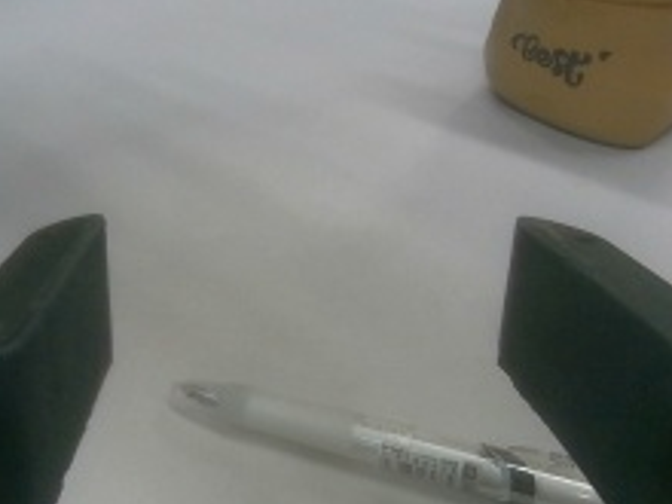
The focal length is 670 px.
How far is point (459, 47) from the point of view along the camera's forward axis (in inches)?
12.94

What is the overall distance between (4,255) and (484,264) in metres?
0.176

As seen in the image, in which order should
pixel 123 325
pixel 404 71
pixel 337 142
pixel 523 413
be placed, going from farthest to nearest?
pixel 404 71
pixel 337 142
pixel 123 325
pixel 523 413

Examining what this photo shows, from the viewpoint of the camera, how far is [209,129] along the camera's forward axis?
29.3 centimetres

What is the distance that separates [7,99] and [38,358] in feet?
1.014

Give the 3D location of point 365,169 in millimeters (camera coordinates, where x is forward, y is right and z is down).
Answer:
(265, 11, -33)

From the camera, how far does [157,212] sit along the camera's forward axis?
0.255m

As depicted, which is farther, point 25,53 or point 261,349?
point 25,53

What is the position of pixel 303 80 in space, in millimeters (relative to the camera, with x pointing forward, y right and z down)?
(319, -16, -83)

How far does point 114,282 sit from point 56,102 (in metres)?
0.141

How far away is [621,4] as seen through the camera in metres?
0.224

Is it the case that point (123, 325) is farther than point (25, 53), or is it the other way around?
point (25, 53)

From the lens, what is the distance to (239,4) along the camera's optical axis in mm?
388

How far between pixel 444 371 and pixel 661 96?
130mm

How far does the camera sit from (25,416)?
0.066 m

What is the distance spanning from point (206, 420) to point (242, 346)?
1.06 inches

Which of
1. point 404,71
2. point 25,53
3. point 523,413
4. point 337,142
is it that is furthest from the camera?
point 25,53

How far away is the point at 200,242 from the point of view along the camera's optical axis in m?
0.241

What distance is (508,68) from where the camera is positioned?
270 mm

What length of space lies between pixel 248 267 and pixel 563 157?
0.127 metres

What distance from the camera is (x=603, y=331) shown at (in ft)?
0.275

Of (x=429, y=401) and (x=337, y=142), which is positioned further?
(x=337, y=142)

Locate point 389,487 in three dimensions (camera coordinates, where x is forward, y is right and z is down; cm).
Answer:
(17.3, 1.3, 5.9)
